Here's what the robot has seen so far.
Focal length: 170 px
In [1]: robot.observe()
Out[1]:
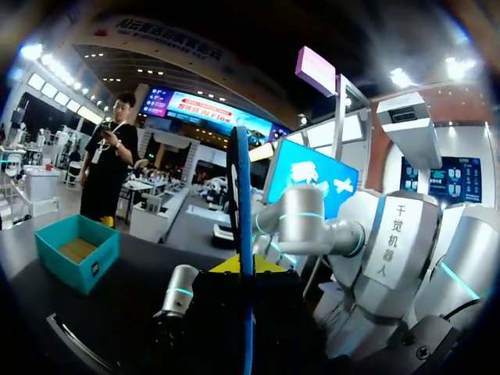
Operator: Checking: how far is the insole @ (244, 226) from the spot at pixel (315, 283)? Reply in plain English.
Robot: About 2.16 meters.
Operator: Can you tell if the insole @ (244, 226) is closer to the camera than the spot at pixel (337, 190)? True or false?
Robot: true
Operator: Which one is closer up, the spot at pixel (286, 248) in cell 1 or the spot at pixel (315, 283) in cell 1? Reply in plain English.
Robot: Going with the spot at pixel (286, 248) in cell 1.
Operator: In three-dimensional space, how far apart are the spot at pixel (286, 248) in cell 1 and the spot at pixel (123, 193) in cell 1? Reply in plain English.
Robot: ~3.27 meters
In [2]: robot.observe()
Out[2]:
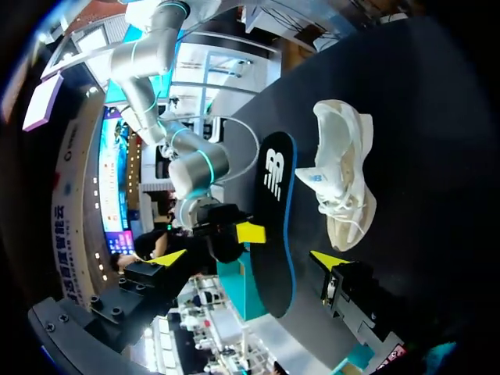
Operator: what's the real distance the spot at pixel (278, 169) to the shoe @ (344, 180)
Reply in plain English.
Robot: Best guess: 0.11 meters.
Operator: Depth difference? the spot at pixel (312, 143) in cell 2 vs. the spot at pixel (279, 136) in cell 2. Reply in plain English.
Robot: 0.22 meters behind.
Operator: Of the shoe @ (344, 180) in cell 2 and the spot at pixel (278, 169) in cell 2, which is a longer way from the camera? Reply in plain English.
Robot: The shoe @ (344, 180) in cell 2 is the more distant one.
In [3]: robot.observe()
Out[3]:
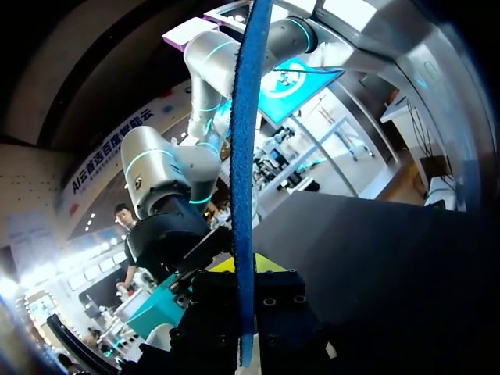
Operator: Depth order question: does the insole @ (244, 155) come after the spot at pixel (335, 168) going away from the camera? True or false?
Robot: false
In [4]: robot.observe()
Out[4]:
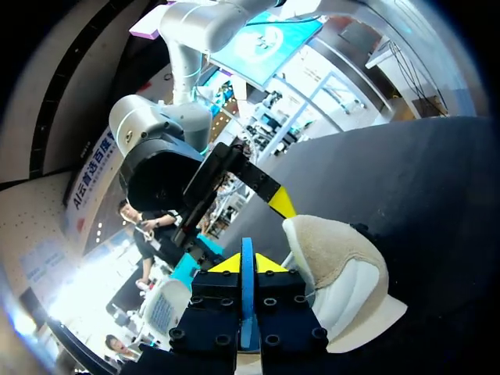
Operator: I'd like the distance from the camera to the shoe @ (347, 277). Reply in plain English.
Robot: Looks like 0.07 meters.
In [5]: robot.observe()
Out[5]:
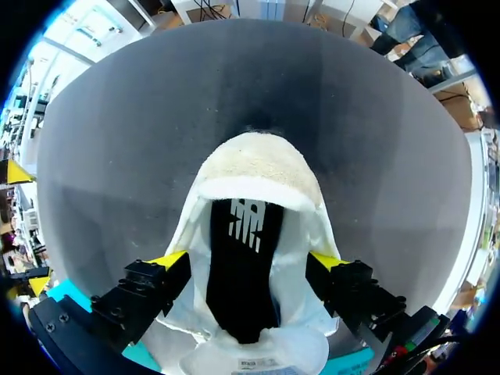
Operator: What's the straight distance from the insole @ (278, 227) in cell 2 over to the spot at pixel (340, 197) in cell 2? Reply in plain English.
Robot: The distance is about 0.12 meters.
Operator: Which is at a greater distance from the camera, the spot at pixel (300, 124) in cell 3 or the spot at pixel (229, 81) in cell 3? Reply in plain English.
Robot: The spot at pixel (300, 124) in cell 3, I'd say.
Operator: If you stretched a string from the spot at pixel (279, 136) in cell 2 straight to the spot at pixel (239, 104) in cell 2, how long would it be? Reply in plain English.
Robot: I'd say 2.83 meters.
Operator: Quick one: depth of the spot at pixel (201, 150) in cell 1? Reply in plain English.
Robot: Its depth is about 6.66 meters.
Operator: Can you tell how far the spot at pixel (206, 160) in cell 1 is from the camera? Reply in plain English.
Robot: It's 6.74 meters away.
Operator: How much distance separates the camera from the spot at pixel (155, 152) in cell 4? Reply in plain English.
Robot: It's roughly 0.12 meters from the lens.
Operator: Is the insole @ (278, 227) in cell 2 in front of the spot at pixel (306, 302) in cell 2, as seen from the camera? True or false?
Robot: true
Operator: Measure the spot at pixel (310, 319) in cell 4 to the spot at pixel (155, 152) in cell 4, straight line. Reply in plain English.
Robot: Looks like 0.15 meters.
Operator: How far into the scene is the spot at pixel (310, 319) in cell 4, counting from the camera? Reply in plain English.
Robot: About 0.05 meters from the camera.
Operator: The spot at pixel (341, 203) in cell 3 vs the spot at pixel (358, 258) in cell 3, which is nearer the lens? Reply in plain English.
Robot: The spot at pixel (358, 258) in cell 3 sits closer.
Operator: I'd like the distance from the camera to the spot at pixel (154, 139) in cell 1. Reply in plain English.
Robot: It's roughly 6.05 meters from the lens.
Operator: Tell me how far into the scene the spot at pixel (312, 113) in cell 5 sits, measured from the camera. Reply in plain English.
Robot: It's about 0.16 meters away.
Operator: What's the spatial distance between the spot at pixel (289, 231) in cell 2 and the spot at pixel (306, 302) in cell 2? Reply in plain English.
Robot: Looks like 0.25 meters.
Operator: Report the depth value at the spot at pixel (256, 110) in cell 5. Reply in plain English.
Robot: 0.16 meters or so.
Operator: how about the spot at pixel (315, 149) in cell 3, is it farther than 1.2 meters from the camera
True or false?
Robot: true
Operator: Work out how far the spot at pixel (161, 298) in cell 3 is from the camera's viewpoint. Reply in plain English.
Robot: About 0.41 meters.
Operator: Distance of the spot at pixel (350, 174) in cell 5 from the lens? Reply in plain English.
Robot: The camera is 0.16 meters from the spot at pixel (350, 174) in cell 5.
